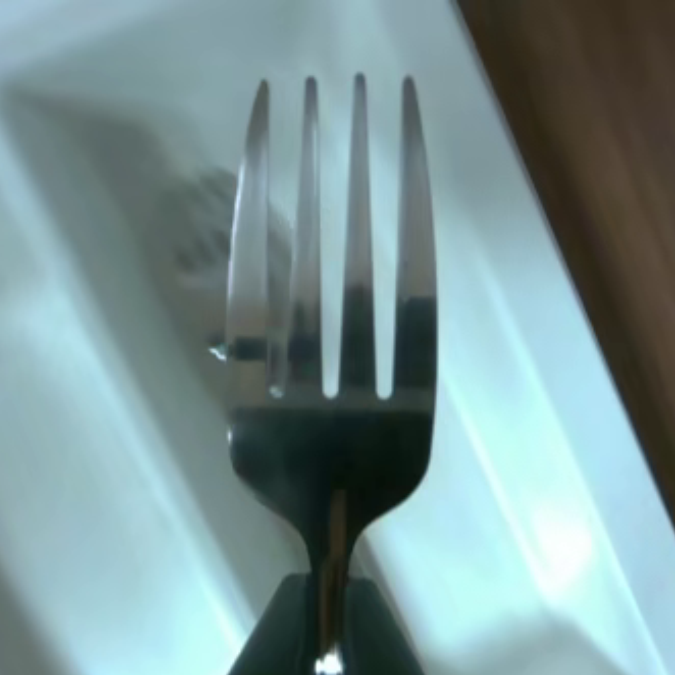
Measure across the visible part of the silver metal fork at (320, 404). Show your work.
Real span ≈ 2.8 cm
Edge pixels: (227, 404), (433, 404)
Apparent span = 433 - 227 = 206 px
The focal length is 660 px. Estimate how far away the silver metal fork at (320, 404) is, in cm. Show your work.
Depth = focal length * real span / apparent span = 660 * 2.8 / 206 = 9.0 cm
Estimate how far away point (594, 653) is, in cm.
20.9
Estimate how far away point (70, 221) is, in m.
0.18
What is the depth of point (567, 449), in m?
0.19
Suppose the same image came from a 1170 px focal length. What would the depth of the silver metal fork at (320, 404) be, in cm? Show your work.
Depth = focal length * real span / apparent span = 1170 * 2.8 / 206 = 15.9 cm
